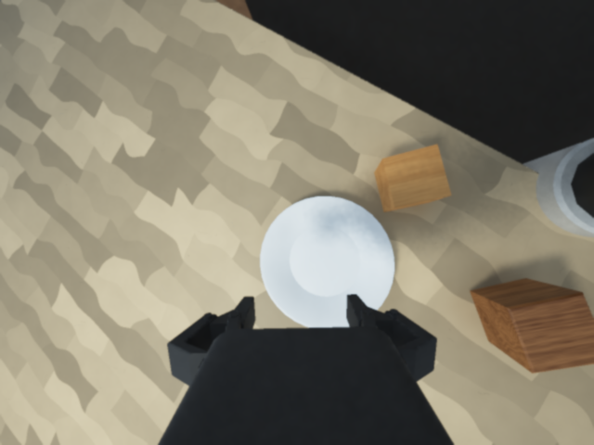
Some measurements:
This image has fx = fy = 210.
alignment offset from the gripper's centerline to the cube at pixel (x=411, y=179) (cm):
right: 10; up: 9
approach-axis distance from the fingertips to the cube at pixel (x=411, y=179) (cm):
6
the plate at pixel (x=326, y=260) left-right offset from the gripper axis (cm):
right: 3
